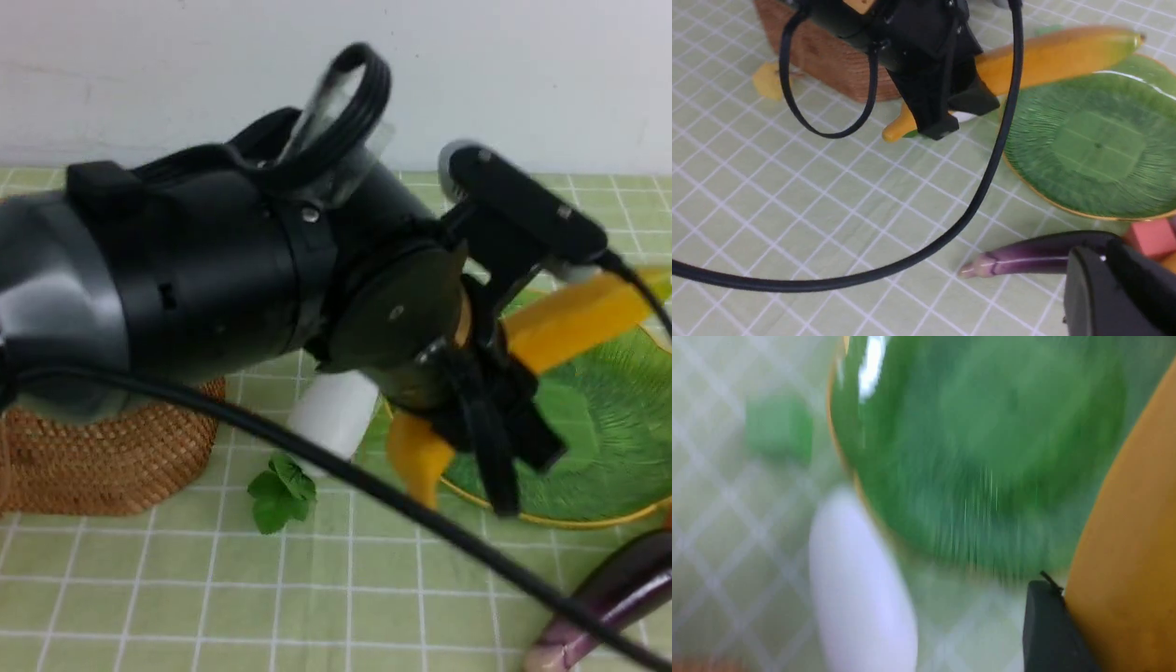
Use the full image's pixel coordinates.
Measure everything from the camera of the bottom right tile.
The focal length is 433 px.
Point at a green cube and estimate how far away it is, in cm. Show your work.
Position in the image: (779, 428)
Opposite edges: (745, 429), (813, 429)
Size in the image = 813 − 745 = 68 px
Real size ≈ 4.5 cm
Distance = focal length × real size ÷ size in the image = 433 × 4.5 ÷ 68 = 28.7 cm
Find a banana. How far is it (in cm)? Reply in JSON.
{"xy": [1161, 518], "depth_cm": 7.6}
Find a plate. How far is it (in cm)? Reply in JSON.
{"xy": [979, 447], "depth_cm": 28.1}
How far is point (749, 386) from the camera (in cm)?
31.8
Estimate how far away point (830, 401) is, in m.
0.272
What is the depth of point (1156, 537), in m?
0.077
